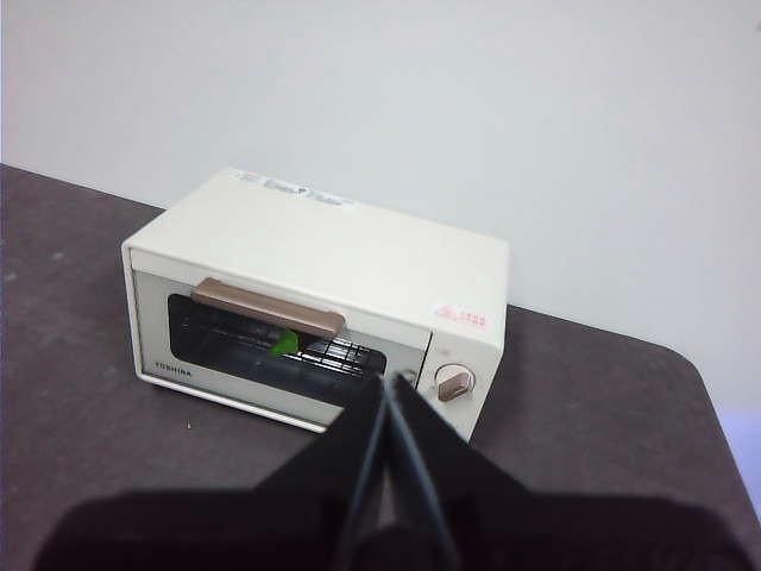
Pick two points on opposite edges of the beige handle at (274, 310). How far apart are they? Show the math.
True span ~ 13.0 cm
Opposite edges: (195, 288), (339, 328)
Span in pixels = sqrt((339 - 195)**2 + (328 - 288)**2) = 149 px
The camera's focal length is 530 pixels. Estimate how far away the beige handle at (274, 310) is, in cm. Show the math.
Distance from the camera = focal length * true span / span in pixels = 530 * 13.0 / 149 = 46.2 cm
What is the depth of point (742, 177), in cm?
71.1
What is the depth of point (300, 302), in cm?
47.5
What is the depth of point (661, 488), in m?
0.626
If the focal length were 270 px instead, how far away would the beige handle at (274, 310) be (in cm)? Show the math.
Distance from the camera = focal length * true span / span in pixels = 270 * 13.0 / 149 = 23.6 cm
